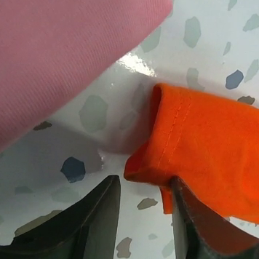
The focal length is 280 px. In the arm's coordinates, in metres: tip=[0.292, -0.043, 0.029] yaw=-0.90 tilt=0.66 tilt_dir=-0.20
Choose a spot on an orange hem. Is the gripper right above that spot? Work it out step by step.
Orange hem: at (214, 147)
Where the gripper would land: (139, 175)
Gap right in the image: about 0.048 m
Gap up in the image: about 0.008 m
Image right, in the arm's axes = (cos(yaw), sin(yaw)) = (cos(-0.90), sin(-0.90)) = (0.622, -0.783)
Image up, in the arm's axes = (-sin(yaw), cos(yaw)) = (0.783, 0.622)
Move = gap right * image right + gap up * image up = 0.048 * (0.622, -0.783) + 0.008 * (0.783, 0.622) = (0.036, -0.033) m
Goal = tip + move = (0.292, -0.043) + (0.036, -0.033) = (0.328, -0.076) m
Length of the move = sqrt(0.036^2 + (-0.033)^2) = 0.049 m
Lined up (within 0.02 m)? 0.049 >= 0.02, so no
